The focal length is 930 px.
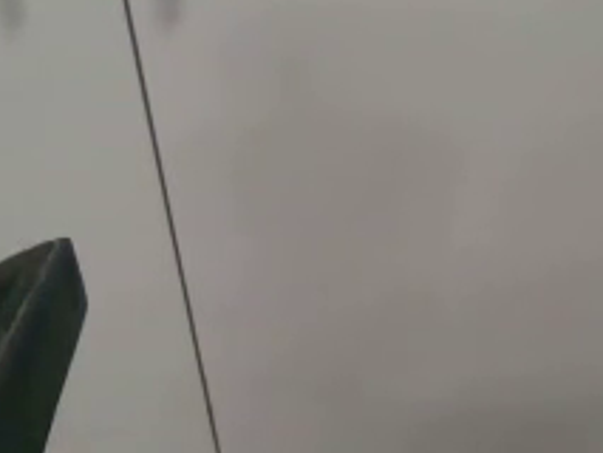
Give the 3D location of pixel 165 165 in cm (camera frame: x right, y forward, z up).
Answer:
(-7.7, 54.3, 3.4)

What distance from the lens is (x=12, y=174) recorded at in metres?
0.548

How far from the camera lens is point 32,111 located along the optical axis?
522 millimetres

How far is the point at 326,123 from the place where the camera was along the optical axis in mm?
523

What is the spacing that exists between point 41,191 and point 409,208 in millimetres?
217

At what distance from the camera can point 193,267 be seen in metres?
0.592

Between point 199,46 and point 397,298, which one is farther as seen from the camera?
point 397,298

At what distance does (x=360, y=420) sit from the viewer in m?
0.686

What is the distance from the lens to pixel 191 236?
57.5 centimetres

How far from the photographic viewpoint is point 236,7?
1.576ft

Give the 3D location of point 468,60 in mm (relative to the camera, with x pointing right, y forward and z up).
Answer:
(89, 497, 88)

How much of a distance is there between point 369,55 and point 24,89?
0.609ft

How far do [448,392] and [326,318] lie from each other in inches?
4.63

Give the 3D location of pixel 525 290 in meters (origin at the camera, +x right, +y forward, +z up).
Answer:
(0.147, 0.600, -0.042)

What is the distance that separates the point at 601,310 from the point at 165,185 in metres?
0.298

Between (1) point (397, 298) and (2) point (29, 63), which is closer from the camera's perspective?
(2) point (29, 63)

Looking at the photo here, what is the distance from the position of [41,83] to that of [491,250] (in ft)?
0.925

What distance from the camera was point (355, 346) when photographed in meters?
0.635

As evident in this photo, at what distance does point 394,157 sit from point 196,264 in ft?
0.480

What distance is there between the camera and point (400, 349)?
63.7 cm
